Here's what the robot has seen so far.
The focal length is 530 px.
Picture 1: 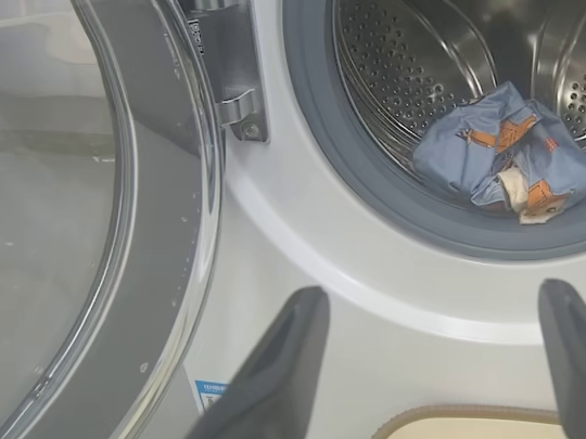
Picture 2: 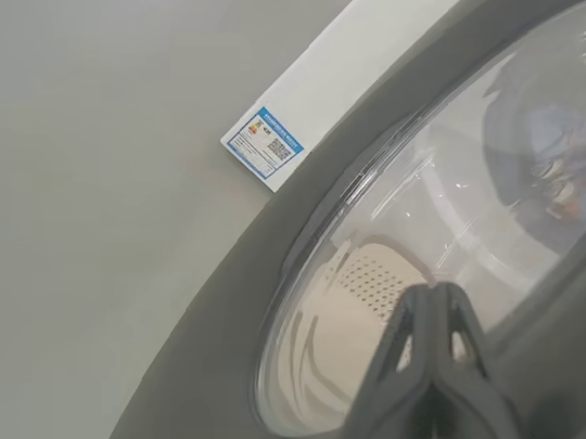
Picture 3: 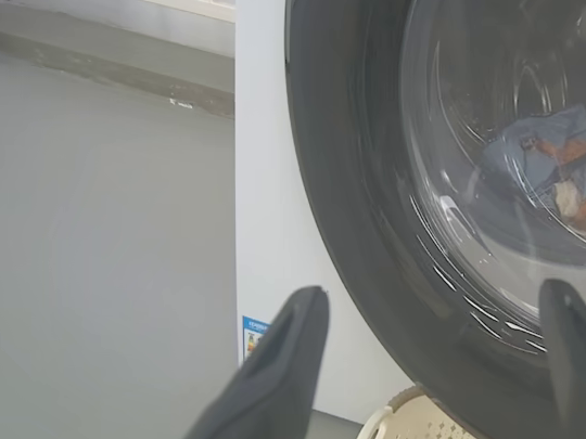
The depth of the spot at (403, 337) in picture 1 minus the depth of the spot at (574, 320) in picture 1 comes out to 0.385 m.
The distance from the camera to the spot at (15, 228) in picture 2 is 0.656 m.
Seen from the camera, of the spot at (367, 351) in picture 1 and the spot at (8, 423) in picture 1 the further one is the spot at (367, 351) in picture 1.
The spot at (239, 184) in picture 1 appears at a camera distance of 0.449 m.
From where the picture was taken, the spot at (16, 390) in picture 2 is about 0.590 m away.
